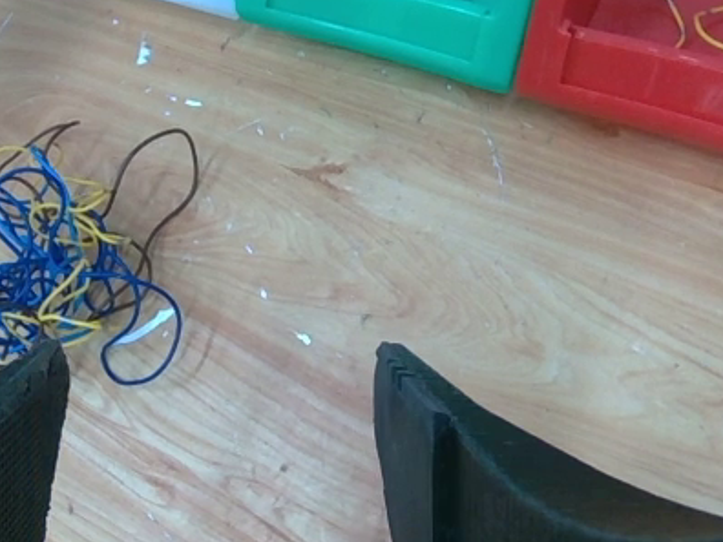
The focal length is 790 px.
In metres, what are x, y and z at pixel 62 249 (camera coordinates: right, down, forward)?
(-0.120, -0.009, 0.303)

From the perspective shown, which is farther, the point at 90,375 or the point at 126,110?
the point at 126,110

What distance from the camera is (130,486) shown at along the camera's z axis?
12.21 inches

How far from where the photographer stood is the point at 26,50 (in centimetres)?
38.9

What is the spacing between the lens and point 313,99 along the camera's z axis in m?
0.344

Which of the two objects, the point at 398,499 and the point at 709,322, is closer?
the point at 398,499

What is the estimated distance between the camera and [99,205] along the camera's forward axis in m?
0.351

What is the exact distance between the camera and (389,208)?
322mm

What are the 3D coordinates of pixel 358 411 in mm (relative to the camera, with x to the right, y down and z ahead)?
(-2, 53, 301)

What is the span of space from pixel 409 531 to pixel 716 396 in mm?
198

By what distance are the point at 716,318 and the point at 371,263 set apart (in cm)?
12.2

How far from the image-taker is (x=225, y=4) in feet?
1.082

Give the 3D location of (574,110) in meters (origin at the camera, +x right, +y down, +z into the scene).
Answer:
(0.074, -0.057, 0.291)

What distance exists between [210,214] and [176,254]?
0.076 ft

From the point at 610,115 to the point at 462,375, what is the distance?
0.345 ft

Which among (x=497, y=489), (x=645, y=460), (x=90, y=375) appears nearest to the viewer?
(x=497, y=489)

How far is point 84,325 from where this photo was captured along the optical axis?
1.026ft

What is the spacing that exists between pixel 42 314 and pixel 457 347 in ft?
0.523

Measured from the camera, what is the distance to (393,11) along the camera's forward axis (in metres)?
0.300

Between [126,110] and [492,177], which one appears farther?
[126,110]

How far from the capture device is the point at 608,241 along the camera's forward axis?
0.302 meters

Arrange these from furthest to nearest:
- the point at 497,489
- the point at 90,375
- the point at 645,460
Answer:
the point at 90,375 → the point at 645,460 → the point at 497,489

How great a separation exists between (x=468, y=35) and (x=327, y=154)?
7.7cm
